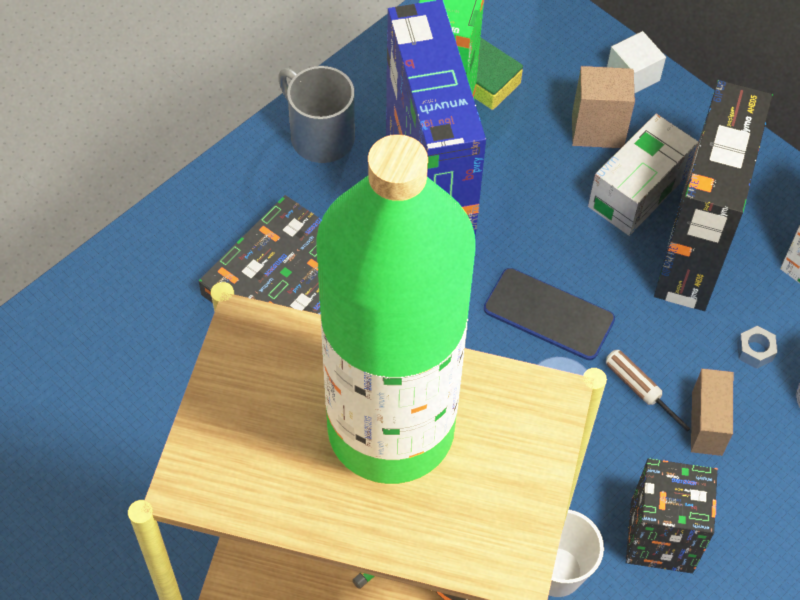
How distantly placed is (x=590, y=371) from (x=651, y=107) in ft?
2.913

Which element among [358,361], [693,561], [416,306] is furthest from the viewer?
[693,561]

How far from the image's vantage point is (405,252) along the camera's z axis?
0.786 m

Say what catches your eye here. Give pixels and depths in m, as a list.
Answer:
- box (603,107): 1.769 m
- nut (758,338): 1.693 m

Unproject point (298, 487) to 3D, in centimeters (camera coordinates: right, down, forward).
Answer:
(-6.8, 12.6, 100.3)

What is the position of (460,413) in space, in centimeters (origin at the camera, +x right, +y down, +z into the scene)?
(4.2, 7.8, 103.3)

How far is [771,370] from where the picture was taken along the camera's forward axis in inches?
66.27

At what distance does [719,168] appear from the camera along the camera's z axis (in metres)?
1.571

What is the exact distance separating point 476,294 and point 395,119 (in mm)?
222

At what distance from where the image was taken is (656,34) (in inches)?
84.75

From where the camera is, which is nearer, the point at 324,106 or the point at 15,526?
the point at 15,526

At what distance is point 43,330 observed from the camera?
5.559 ft

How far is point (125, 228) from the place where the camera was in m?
1.766

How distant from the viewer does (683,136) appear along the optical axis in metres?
1.761

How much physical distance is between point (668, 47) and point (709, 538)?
0.908m

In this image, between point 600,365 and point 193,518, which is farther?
point 600,365

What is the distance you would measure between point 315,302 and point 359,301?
87.9cm

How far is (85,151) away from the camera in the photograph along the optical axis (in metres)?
2.869
